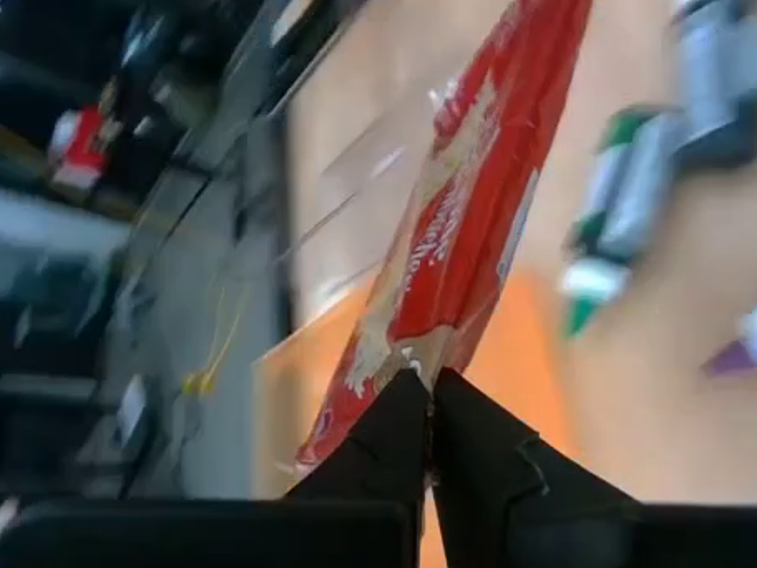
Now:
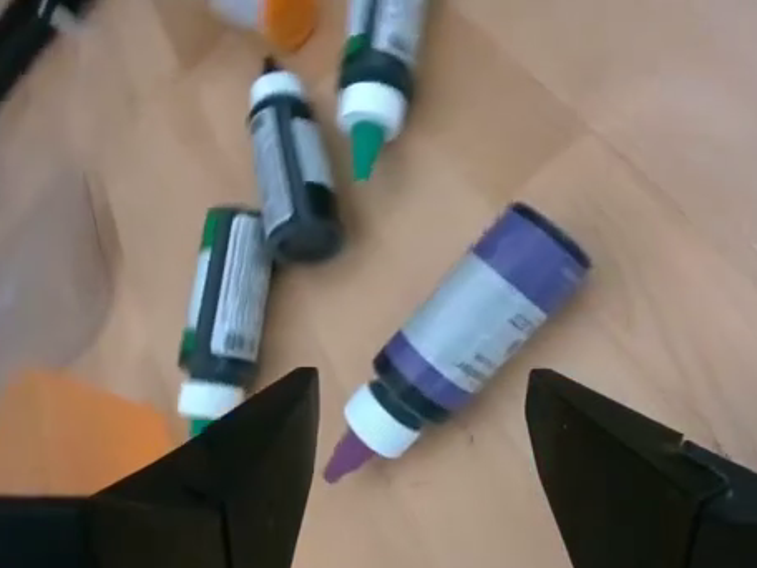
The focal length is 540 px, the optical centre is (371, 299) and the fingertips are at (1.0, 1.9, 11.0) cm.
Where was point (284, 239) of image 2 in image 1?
[697, 152]
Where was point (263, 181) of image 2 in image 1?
[688, 88]
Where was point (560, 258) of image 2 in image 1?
out of view
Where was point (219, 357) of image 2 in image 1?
[613, 244]
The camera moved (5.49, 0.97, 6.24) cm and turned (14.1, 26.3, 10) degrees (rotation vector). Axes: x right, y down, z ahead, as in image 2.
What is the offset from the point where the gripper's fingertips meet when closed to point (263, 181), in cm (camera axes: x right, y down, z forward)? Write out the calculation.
Same point in image 1: (688, 88)
Lens distortion: small
Corrected for the turn = (688, 88) rotated by (-14.1, -26.3, -10) degrees = (378, 225)
Disparity in x = 378 - 263 = 115 px
Pixels from centre = 378 - 371 = 7 px
Depth = (focal length × move right - pixels from centre × move ahead) / disparity = (540 × 5.49 - 7 × 6.24) / 115 = (2964.6 - 43.68) / 115 = 2920.92 / 115 = 25.4 cm
Right of the camera = (x - centre x) × depth / focal length = (263 - 371) × 25.4 / 540 = -5.1 cm
Down from the camera = (y - centre y) × depth / focal length = (181 - 299) × 25.4 / 540 = -5.6 cm
From the fingertips = (right, down, depth) - fingertips = (-5.1, -5.6, 25.4) - (1.0, 1.9, 11.0) = (-6.1, -7.5, 14.4) cm
Between the fingers? no
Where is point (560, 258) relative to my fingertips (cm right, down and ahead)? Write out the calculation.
Same point in image 1: out of view, so can't triangulate
Depth ≈ 16.6 cm
Right of the camera = (x - centre x) × depth / focal length = (560 - 371) × 16.6 / 540 = 5.8 cm
Down from the camera = (y - centre y) × depth / focal length = (258 - 299) × 16.6 / 540 = -1.3 cm
From the fingertips = (right, down, depth) - fingertips = (5.8, -1.3, 16.6) - (1.0, 1.9, 11.0) = (4.8, -3.2, 5.6) cm
Between the fingers? no
